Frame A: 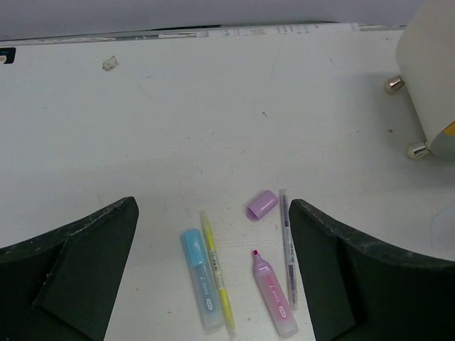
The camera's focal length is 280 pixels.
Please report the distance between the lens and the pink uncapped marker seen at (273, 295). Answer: ~13.1 in.
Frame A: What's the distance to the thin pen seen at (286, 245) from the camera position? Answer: ~14.4 in.
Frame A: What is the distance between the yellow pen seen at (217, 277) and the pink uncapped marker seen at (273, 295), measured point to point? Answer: ~2.8 in.
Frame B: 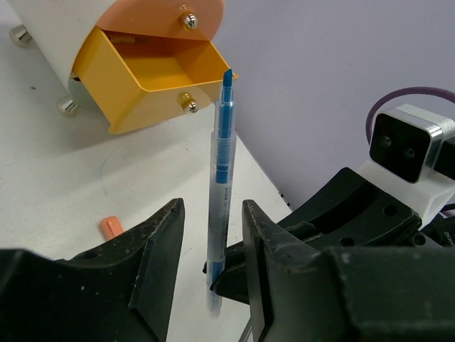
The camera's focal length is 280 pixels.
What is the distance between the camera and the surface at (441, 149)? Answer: ~6.7 in.
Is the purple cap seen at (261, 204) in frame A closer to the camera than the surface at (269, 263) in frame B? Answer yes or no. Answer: No.
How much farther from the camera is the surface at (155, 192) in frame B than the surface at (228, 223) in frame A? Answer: 3.2 in.
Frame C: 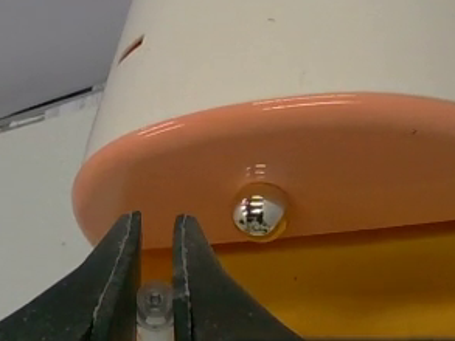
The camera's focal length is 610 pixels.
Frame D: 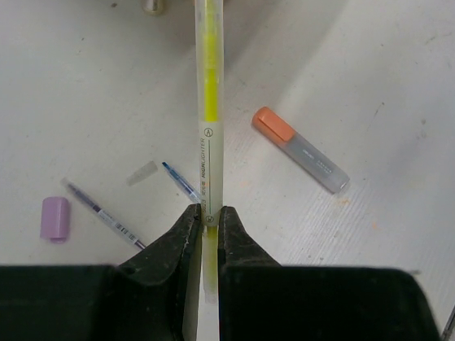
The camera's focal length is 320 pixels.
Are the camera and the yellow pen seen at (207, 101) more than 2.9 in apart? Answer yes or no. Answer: Yes.
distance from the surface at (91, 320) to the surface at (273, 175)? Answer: ~12.2 in.
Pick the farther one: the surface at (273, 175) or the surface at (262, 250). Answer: The surface at (273, 175).
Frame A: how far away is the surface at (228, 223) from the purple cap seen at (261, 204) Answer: ~2.0 in.
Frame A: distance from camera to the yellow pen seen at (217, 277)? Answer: ~13.5 in.
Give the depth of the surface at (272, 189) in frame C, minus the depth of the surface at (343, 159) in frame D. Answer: -4.4 in.
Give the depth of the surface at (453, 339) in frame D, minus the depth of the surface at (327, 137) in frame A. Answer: -5.2 in.
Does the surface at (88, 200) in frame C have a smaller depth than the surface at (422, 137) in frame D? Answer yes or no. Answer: Yes.
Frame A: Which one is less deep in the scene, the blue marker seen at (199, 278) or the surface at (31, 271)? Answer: The surface at (31, 271).
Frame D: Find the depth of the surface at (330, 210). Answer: ~12.9 in.
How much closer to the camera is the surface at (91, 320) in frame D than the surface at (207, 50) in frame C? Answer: 7.7 in.
